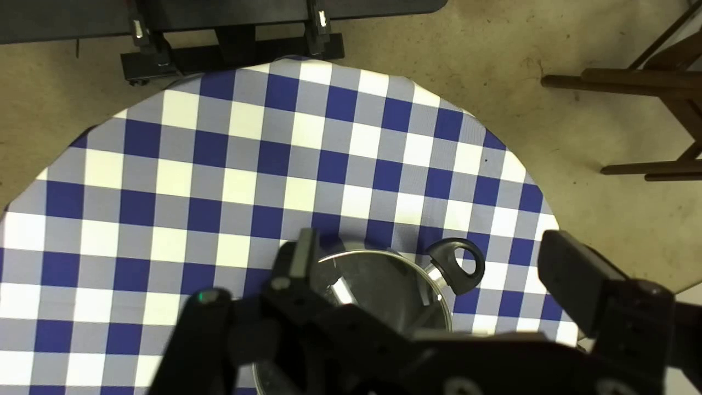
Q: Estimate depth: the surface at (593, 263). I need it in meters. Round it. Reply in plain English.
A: Measured from the camera, the surface at (593, 263) is 0.13 meters away.
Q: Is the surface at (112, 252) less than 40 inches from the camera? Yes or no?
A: yes
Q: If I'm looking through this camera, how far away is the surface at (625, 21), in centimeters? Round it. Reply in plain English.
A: Along the camera's viewing axis, the surface at (625, 21) is 138 centimeters out.
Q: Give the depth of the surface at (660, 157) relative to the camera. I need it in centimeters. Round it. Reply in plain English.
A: Measured from the camera, the surface at (660, 157) is 148 centimeters away.
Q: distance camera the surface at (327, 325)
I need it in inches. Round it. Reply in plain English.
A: The range from the camera to the surface at (327, 325) is 4 inches.
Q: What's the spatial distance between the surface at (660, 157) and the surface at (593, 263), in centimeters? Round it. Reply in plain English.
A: The segment joining the surface at (660, 157) and the surface at (593, 263) has a length of 173 centimeters.
